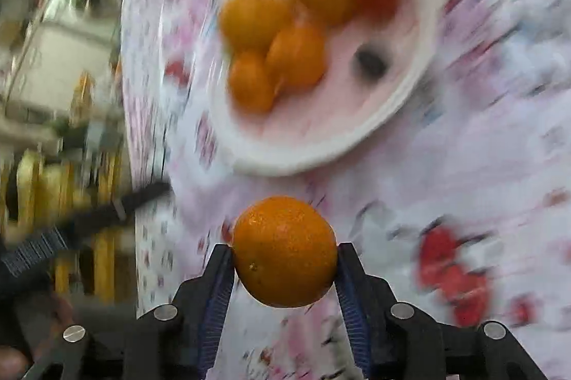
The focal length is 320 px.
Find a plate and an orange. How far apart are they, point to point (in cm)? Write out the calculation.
Plate: pixel (311, 128), depth ≈ 21.4 cm
Orange: pixel (283, 242), depth ≈ 10.5 cm
Difference across the image ≈ 5.7 cm
Depth difference = 21.4 - 10.5 = 10.9 cm
Straight-line distance = sqrt(difference across the image^2 + depth difference^2) = sqrt(5.7^2 + 10.9^2) = 12.3 cm
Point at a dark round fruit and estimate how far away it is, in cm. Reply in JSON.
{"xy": [372, 63], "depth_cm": 18.1}
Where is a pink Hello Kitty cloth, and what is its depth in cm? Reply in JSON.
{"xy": [534, 191], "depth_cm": 11.1}
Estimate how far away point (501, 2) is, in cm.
13.1
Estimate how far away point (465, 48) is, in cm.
14.6
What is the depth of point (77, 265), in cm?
153.2
